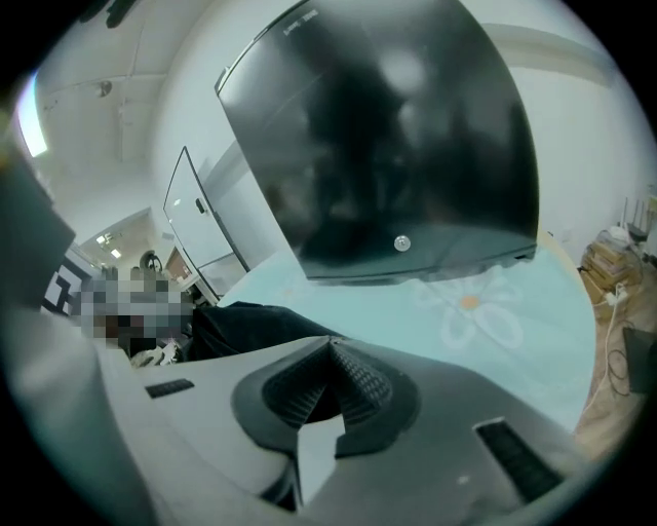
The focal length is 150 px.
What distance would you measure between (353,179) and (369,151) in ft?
0.122

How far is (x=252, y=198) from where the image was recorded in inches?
42.71

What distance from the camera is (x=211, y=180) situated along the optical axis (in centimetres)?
105.1

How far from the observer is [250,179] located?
0.993 meters

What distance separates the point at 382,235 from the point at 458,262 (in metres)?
0.110

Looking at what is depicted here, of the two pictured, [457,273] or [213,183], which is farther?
[213,183]

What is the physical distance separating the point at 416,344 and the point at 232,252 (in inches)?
47.37

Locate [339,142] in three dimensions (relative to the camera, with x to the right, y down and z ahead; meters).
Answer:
(0.012, -0.140, 0.156)

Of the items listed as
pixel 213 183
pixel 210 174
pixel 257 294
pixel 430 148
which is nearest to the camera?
pixel 430 148

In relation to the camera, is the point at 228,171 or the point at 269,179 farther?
the point at 228,171

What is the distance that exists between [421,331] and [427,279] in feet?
0.279

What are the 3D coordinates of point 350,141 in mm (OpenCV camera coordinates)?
(25, -138, 150)

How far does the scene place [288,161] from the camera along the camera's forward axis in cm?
19.6

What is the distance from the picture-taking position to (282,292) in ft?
1.266

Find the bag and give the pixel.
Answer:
[246, 323]

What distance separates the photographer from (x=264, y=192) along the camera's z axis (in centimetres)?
25.0

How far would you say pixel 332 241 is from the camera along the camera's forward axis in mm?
241

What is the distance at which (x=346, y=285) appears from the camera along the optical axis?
29.8 cm
